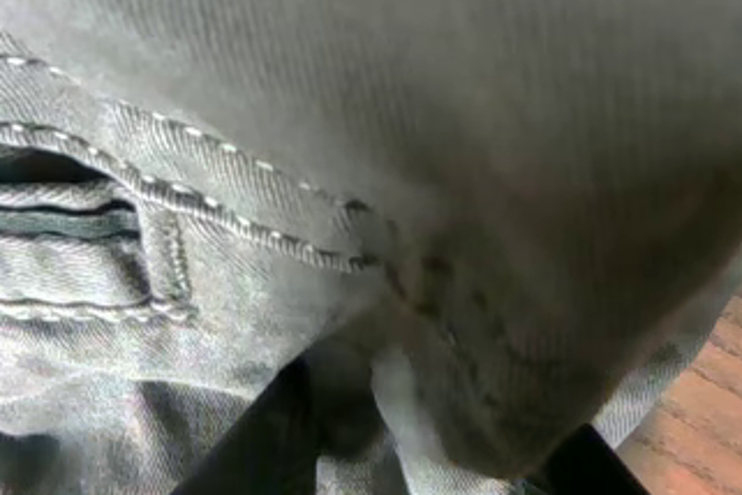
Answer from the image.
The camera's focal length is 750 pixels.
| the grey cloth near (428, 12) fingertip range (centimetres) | 5.2 |
